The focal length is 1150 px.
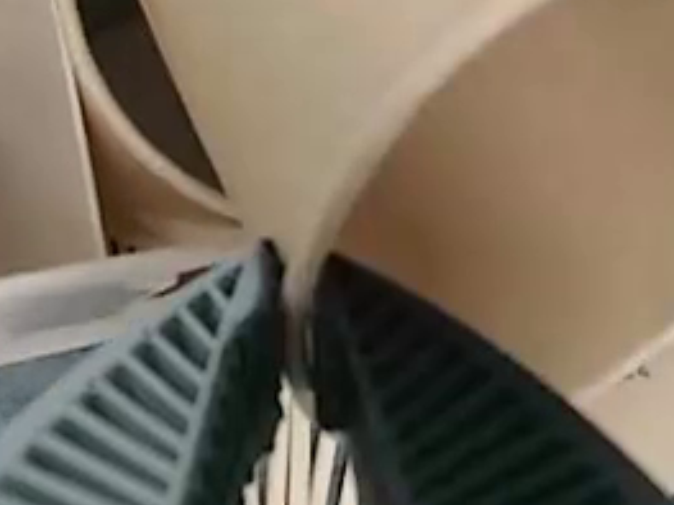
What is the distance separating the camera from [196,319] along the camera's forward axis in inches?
4.73

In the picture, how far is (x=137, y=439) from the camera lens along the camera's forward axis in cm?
10.3

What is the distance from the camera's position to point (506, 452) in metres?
0.10

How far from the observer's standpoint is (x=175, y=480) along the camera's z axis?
0.324ft

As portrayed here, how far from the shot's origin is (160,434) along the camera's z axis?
10.3cm

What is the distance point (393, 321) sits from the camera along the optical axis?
0.12 m

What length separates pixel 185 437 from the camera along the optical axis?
0.10 metres
